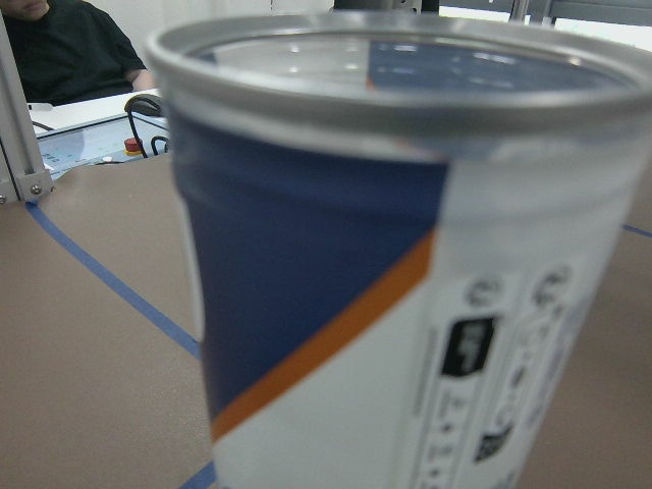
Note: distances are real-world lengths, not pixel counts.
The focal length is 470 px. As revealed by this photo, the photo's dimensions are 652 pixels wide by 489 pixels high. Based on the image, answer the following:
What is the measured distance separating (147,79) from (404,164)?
169.2cm

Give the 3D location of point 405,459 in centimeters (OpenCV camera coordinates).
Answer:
(2.9, 7.7, 17.0)

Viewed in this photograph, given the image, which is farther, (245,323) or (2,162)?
(2,162)

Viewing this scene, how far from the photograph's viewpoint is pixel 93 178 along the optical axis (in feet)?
1.726

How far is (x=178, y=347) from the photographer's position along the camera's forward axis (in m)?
0.311

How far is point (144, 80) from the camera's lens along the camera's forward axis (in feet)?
5.168

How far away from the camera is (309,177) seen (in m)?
0.102

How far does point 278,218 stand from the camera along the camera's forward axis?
104mm

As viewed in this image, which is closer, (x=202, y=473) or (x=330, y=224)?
(x=330, y=224)

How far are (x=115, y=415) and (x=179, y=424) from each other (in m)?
0.038

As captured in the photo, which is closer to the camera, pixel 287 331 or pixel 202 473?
pixel 287 331

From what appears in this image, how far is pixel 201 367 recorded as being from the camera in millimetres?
287

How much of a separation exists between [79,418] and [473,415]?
0.704ft

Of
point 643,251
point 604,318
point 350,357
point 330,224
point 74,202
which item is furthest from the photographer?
point 74,202

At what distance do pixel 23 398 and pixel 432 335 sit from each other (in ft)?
0.847

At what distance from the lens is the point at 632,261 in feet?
1.373

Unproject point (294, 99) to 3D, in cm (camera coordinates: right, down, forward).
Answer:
(-0.7, -3.4, 10.8)

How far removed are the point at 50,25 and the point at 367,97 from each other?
5.328 feet

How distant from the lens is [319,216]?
101 millimetres

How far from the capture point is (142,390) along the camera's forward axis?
0.280m

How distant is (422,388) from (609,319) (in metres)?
0.261

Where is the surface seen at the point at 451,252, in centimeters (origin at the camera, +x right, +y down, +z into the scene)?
(3.0, 0.1, 11.5)

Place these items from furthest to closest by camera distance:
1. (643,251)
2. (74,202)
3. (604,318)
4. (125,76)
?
(125,76), (74,202), (643,251), (604,318)
